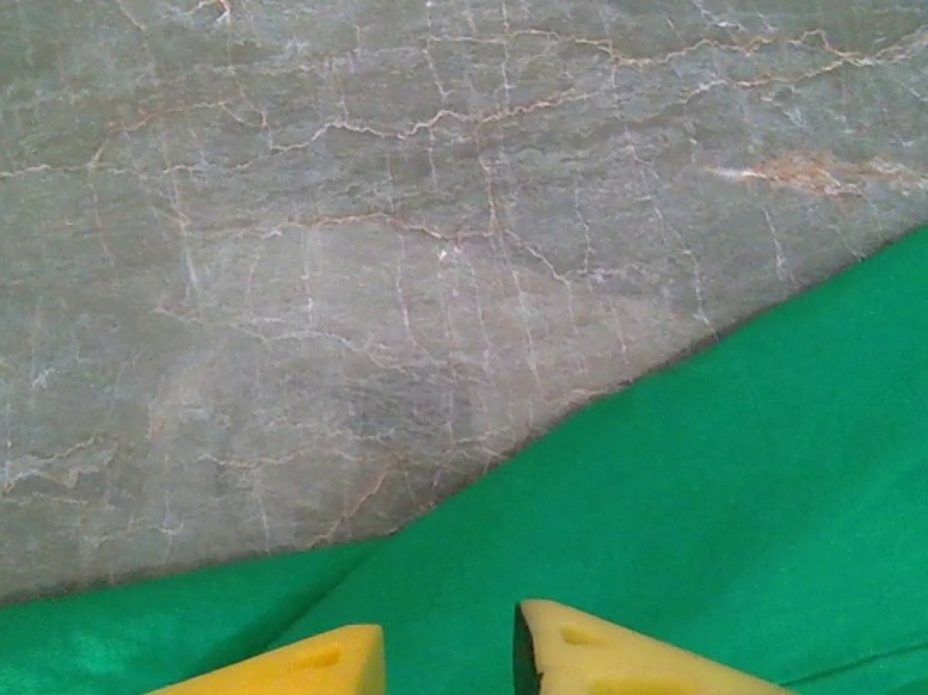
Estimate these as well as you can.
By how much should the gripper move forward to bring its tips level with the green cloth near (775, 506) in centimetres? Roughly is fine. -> 6
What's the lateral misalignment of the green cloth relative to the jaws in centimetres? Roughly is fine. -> right by 8
